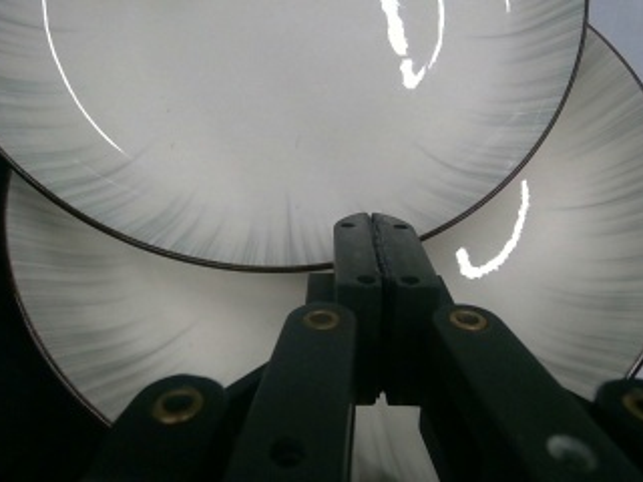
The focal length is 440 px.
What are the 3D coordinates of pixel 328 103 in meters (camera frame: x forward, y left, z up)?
(0.164, -0.003, 0.052)

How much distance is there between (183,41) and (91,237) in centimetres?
7.9

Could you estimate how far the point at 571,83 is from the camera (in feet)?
0.409

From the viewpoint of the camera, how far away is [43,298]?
116 millimetres

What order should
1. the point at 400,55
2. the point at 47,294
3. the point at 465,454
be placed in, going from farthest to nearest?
the point at 400,55
the point at 47,294
the point at 465,454

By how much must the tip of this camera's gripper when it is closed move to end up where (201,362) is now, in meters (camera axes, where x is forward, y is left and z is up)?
(0.004, 0.044, -0.026)

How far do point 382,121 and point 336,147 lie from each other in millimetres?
20

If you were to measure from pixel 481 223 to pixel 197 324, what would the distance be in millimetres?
91

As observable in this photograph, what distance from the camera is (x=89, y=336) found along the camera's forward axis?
0.373ft

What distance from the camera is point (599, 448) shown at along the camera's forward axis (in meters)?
0.045

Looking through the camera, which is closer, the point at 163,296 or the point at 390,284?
the point at 390,284

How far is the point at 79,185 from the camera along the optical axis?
12.4 cm

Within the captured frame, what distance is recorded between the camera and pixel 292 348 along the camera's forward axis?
64 mm

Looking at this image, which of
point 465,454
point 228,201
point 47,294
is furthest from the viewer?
point 228,201

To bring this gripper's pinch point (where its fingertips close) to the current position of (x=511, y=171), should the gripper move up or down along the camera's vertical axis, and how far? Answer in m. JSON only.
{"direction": "up", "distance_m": 0.027}

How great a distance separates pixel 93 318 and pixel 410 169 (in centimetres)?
10.7

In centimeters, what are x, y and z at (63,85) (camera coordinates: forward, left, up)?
(13.9, 8.1, 4.9)

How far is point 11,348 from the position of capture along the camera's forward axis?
18.8cm

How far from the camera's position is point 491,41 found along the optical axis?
6.00 inches

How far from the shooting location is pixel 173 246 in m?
0.127

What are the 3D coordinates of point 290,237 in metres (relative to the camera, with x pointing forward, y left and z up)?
(0.136, 0.010, 0.001)

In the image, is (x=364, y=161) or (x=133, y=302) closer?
(x=133, y=302)

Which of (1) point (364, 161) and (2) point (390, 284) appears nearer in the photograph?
(2) point (390, 284)

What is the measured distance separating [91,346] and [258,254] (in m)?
0.050

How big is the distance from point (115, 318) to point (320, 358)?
8.0cm

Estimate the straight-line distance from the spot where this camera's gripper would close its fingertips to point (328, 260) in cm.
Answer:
2.1

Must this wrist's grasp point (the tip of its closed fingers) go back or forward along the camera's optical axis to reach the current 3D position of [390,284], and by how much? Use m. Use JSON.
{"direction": "back", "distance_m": 0.035}
